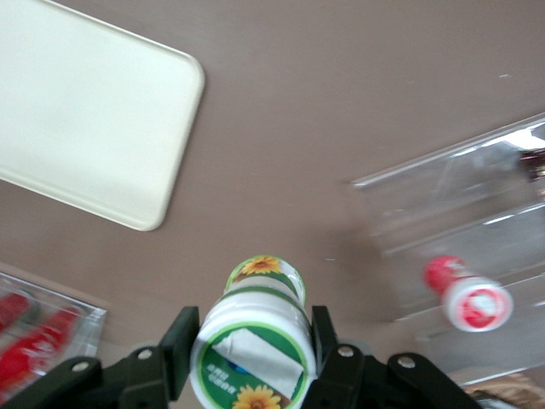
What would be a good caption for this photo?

A black gripper holds a white and green container above a table with a tray and clear bins.

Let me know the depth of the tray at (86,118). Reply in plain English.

Around 18.7 inches.

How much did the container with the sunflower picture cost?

I can't tell its price from the photo.

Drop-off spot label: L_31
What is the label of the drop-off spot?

L_31

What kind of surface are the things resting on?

They are on a plain, brownish-grey flat surface.

